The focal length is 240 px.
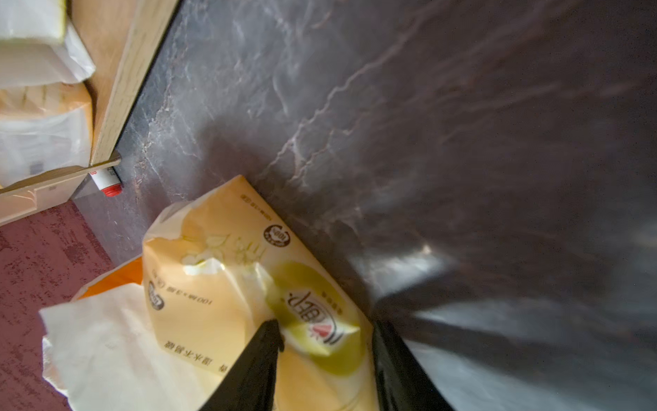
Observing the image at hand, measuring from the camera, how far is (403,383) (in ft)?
0.220

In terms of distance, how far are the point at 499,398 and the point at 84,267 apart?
712mm

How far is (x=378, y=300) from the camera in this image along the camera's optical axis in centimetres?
9.6

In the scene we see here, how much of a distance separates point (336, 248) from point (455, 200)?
0.158 ft

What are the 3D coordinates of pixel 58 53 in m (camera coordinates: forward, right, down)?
(0.096, -0.116, -0.061)

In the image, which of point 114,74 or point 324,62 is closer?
point 324,62

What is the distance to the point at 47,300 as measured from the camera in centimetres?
44.5

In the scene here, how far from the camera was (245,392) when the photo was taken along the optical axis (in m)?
0.064

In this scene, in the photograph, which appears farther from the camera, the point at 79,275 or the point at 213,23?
the point at 79,275

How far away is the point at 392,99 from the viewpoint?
0.203ft

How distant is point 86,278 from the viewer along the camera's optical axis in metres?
0.488

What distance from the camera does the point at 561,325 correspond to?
6.3cm

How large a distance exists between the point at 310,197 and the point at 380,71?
0.048 m

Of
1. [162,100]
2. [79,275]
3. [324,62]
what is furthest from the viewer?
[79,275]

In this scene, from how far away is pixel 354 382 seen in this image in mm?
84

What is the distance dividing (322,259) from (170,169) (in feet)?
0.390

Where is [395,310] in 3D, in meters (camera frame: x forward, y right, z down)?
(0.093, 0.026, 0.038)

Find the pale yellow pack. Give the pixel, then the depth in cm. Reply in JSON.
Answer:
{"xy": [223, 285], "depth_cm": 8.3}
